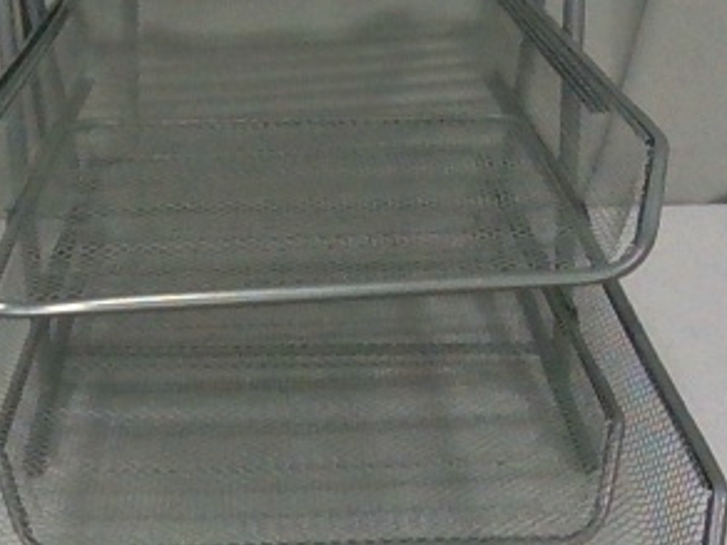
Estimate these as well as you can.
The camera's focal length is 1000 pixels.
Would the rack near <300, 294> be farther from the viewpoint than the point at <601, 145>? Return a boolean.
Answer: False
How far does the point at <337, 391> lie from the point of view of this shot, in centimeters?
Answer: About 54.9 centimeters
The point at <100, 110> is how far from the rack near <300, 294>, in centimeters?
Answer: About 36.8 centimeters
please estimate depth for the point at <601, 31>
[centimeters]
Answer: About 68.8 centimeters
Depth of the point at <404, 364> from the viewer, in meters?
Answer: About 0.571 meters
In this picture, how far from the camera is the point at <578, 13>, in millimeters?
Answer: About 506 millimeters
